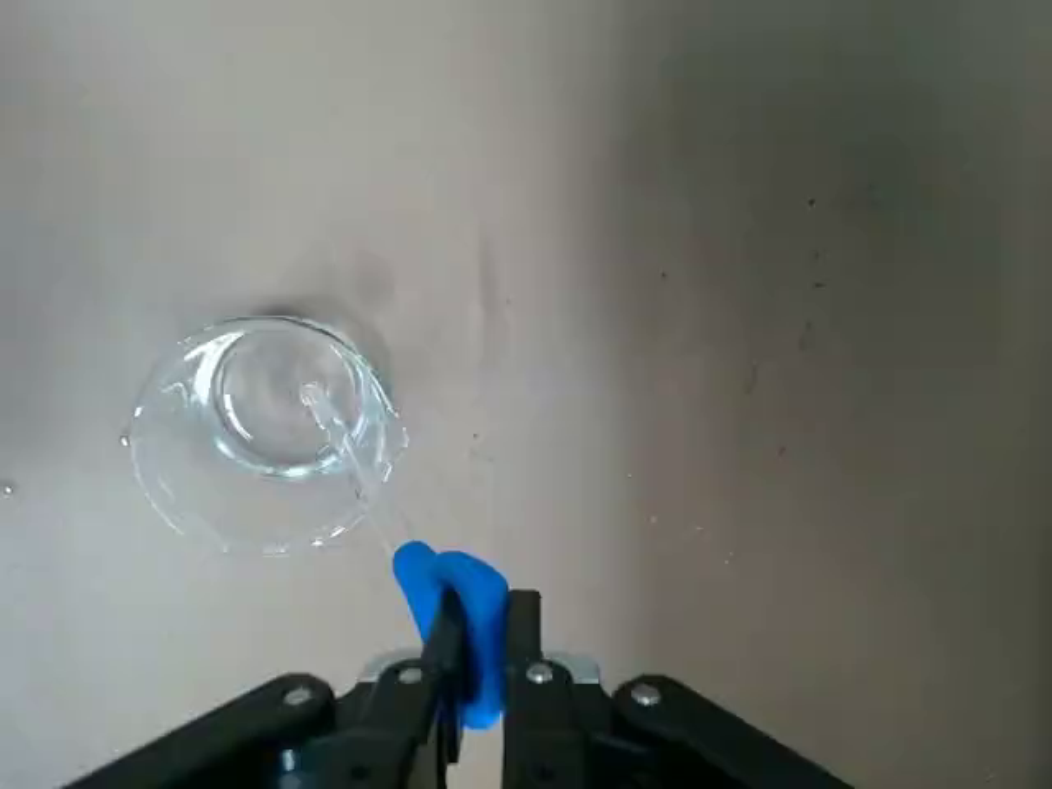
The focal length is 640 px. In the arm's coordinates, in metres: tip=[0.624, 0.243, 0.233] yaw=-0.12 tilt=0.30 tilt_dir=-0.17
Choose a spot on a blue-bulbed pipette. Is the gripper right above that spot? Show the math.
Blue-bulbed pipette: pixel (446, 579)
Going straight down, the gripper lands at: (400, 443)
Error right in the picture ≈ -0.012 m (measured parallel to the ground, though from here the point appears right of the landing spot)
Error up in the picture ≈ 0.013 m (measured parallel to the ground, though from here the point appears below the landing spot)
Picture right, in the arm's axes = (cos(yaw), sin(yaw)) = (cos(-0.12), sin(-0.12)) = (0.993, -0.120)
Picture up, in the arm's axes = (-sin(yaw), cos(yaw)) = (0.120, 0.993)
Move = error right * picture right + error up * picture up = -0.012 * (0.993, -0.120) + 0.013 * (0.120, 0.993) = (-0.010, 0.014) m
Goal = tip + move = (0.624, 0.243) + (-0.010, 0.014) = (0.614, 0.257) m
Distance to move = sqrt((-0.010)^2 + 0.014^2) = 0.017 m
Lined up (within 0.02 m)? 0.017 < 0.02, so yes
